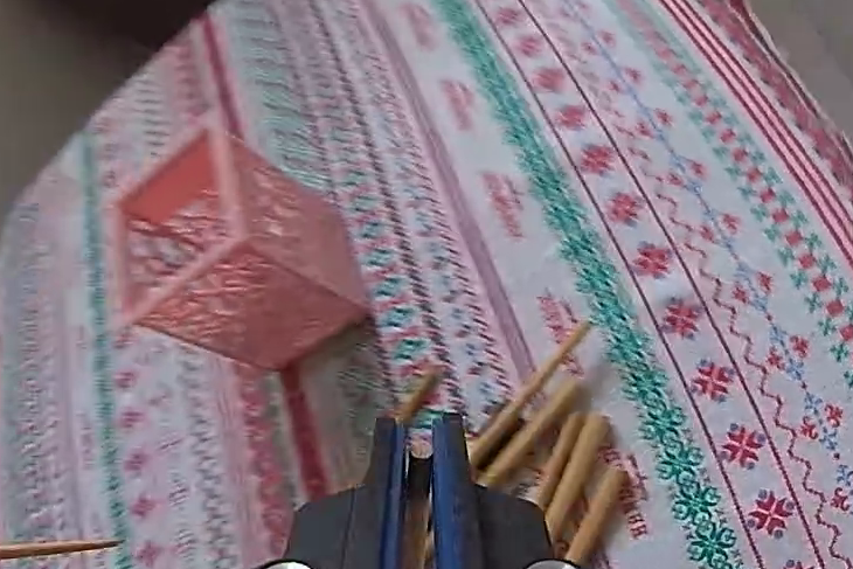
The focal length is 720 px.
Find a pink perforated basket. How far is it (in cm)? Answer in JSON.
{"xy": [233, 259], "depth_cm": 28.5}
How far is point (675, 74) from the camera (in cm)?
31.8
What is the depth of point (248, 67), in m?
0.472
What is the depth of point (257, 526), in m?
0.345
